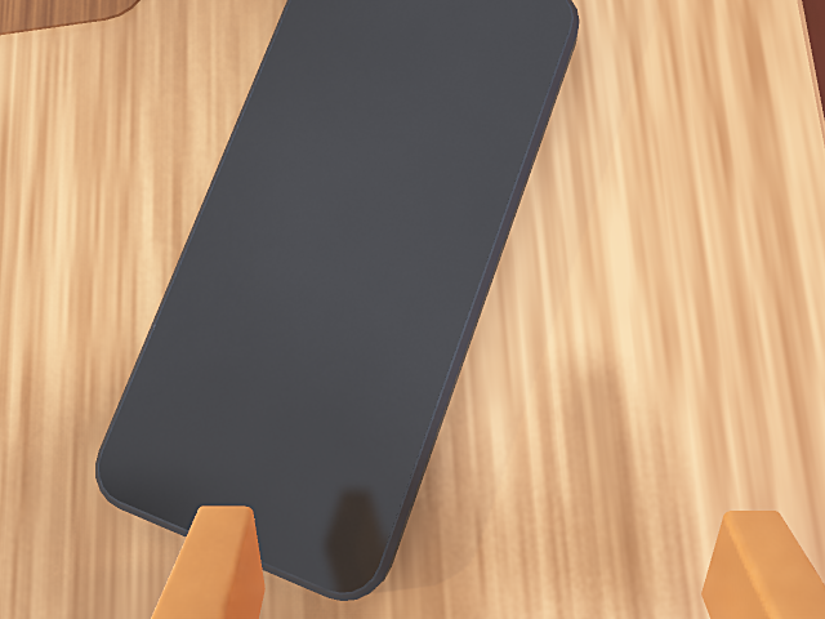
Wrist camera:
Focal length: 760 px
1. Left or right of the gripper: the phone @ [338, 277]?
Left.
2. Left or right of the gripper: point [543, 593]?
Right.
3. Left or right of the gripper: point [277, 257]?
Left.
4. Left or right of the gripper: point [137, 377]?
Left.
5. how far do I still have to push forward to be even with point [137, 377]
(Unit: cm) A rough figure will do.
Around 6 cm.
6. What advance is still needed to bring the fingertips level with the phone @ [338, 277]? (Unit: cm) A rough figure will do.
Around 7 cm.
